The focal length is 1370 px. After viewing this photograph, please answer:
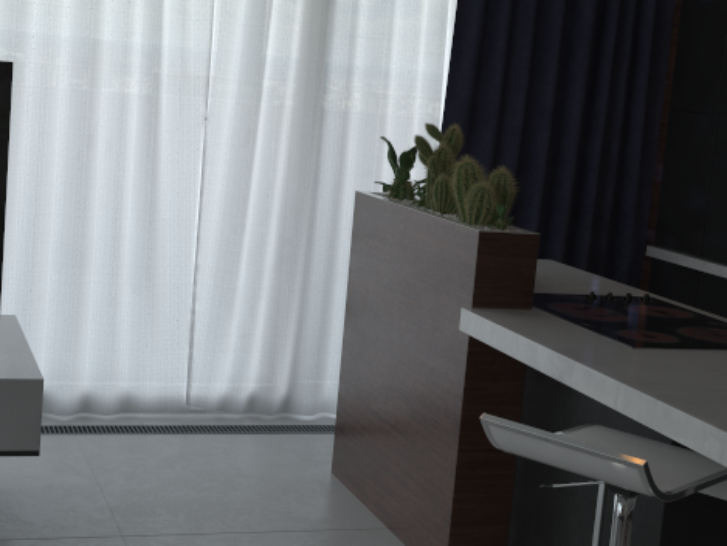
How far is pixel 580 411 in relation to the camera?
11.1 feet

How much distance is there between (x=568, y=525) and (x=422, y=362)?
0.71 m

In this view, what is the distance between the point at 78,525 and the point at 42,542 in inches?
6.8

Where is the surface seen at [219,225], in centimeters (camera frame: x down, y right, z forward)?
(-18, -54, 518)

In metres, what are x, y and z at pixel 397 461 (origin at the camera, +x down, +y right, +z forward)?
(0.56, 0.10, 4.07)

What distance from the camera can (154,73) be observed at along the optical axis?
4.94 metres

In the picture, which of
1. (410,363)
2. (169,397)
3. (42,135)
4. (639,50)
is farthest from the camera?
(639,50)

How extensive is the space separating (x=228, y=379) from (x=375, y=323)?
45.5 inches

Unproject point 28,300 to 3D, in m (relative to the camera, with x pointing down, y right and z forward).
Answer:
(0.10, -1.20, 4.95)

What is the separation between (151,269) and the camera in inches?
199

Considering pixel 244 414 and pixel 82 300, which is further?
pixel 244 414

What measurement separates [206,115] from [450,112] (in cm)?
95

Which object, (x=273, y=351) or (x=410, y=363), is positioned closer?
(x=410, y=363)

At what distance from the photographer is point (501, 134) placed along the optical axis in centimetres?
542

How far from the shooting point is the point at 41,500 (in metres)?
4.12

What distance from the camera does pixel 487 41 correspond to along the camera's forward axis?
17.6 ft

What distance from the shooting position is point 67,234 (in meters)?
4.97

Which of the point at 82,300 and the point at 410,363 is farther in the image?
the point at 82,300

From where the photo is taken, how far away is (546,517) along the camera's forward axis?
3.53m

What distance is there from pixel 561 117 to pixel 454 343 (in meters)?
2.06

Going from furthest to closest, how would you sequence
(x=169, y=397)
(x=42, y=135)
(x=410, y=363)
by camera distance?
(x=169, y=397), (x=42, y=135), (x=410, y=363)

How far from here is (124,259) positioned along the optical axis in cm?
508

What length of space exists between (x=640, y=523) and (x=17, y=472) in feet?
7.06
